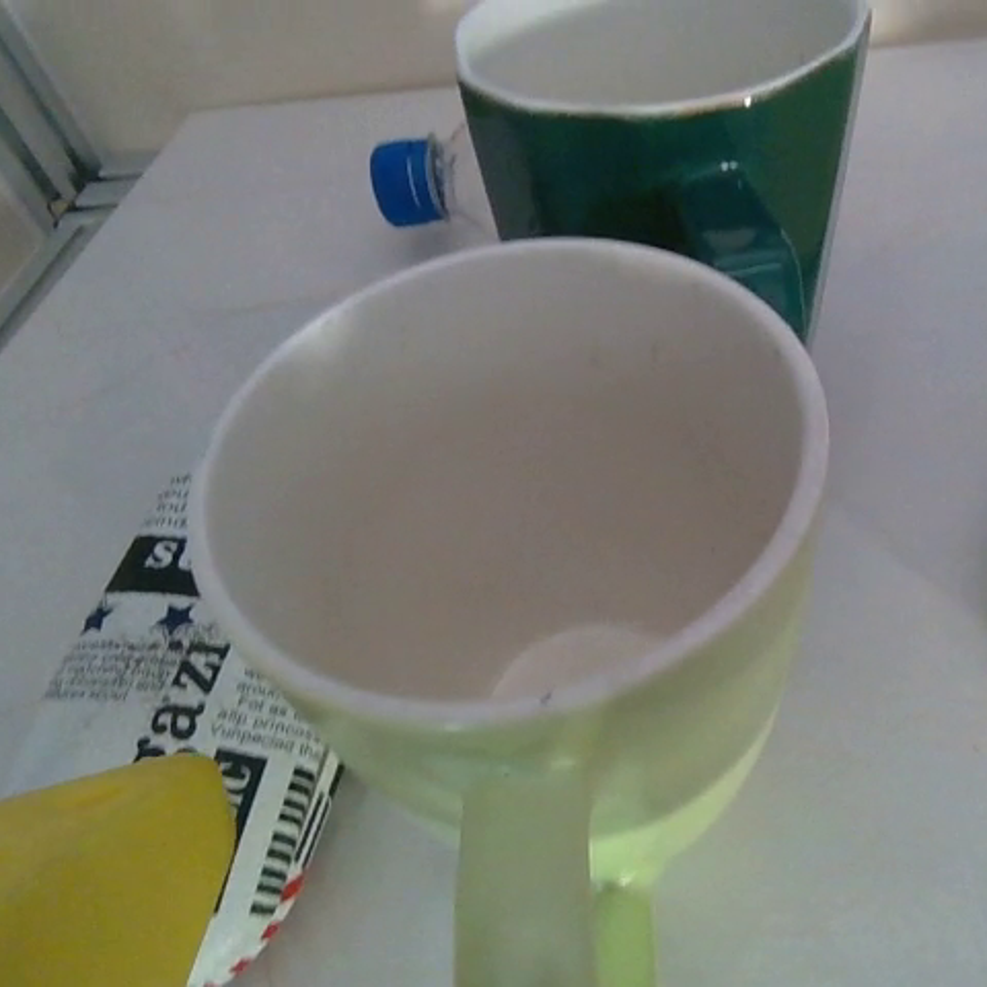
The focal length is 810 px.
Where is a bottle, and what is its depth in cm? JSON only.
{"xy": [401, 177], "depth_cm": 28.9}
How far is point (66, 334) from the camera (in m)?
0.31
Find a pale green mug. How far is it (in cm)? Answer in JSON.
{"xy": [515, 556], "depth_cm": 16.5}
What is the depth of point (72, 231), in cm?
40.4
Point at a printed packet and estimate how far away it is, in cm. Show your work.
Pixel: (165, 638)
Endpoints: (87, 621), (309, 861)
Span in pixels = sqrt((309 - 87)^2 + (861 - 621)^2) = 327 px
Physical span: about 7.0 cm
Depth = focal length * physical span / span in pixels = 810 * 7.0 / 327 = 17.3 cm
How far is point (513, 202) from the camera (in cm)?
16.3
